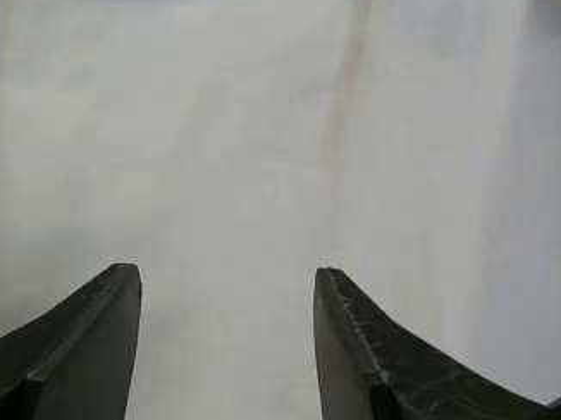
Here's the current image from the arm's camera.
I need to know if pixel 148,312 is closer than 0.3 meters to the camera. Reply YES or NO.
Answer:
YES
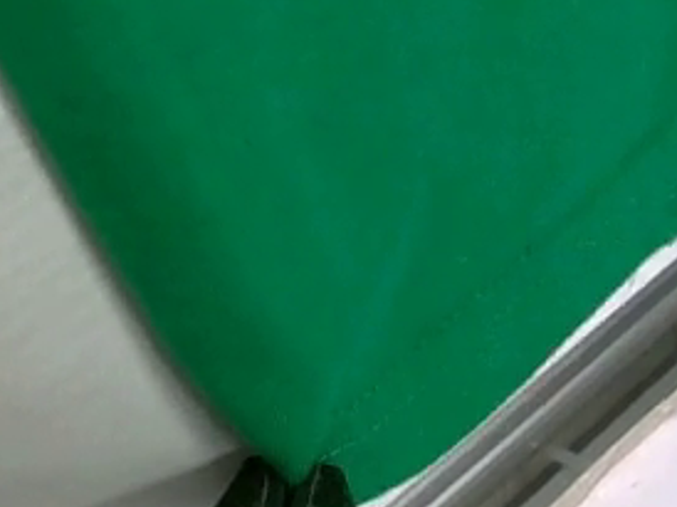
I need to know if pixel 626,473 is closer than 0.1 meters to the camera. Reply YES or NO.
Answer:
NO
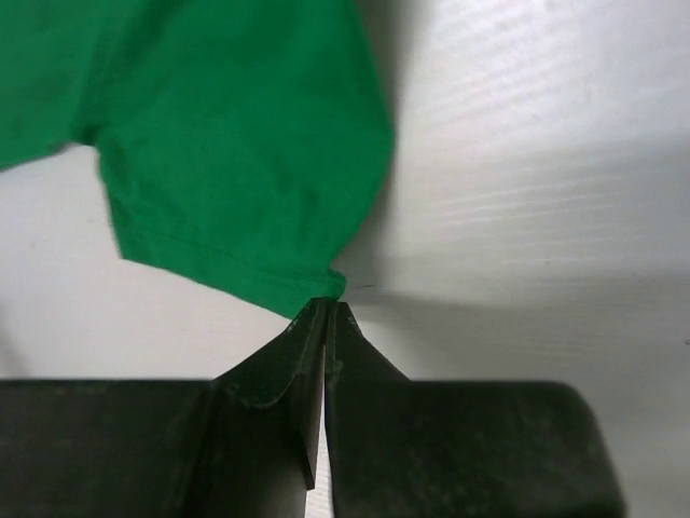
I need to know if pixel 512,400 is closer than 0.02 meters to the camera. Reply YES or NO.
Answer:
NO
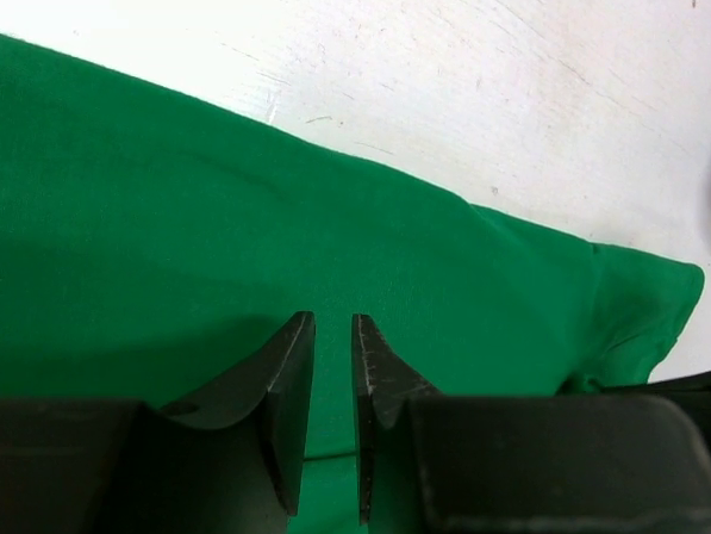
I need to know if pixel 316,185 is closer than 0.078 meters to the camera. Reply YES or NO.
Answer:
NO
